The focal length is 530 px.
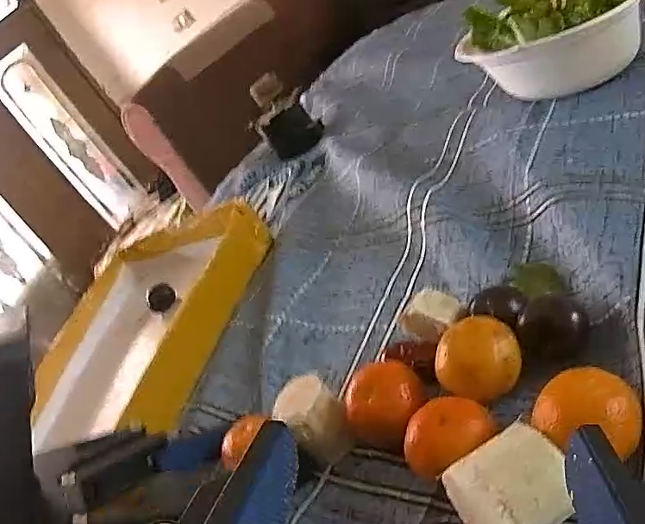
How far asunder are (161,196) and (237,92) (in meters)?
1.391

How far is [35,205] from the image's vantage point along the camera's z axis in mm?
2946

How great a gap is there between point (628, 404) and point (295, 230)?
312 millimetres

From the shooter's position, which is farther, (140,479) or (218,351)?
(218,351)

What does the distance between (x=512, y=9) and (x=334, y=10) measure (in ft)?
5.435

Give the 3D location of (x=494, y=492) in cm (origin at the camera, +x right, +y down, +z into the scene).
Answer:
(4.7, 6.6, 13.5)

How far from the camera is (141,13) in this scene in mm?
2645

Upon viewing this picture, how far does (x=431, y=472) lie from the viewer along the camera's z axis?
0.577ft

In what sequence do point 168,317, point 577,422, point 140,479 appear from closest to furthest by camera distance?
1. point 577,422
2. point 140,479
3. point 168,317

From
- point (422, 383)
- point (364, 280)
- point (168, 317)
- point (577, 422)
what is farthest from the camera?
point (168, 317)

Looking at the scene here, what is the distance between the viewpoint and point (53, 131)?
3.046 m

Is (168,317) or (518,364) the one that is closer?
(518,364)

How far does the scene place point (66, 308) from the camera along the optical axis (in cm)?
304.7

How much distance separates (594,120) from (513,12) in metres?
0.109

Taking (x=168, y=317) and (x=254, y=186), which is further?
(x=254, y=186)

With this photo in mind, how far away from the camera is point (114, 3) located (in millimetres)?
2676

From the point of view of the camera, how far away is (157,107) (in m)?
1.420

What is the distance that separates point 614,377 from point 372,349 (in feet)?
0.468

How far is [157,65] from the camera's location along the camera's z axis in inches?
115.05

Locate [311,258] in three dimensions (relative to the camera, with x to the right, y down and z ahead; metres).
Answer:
(-0.008, -0.002, 0.378)

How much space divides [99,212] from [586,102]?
3351 mm

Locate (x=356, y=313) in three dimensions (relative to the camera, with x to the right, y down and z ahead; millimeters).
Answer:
(19, 29, 301)

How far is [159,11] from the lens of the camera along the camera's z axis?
2.569m
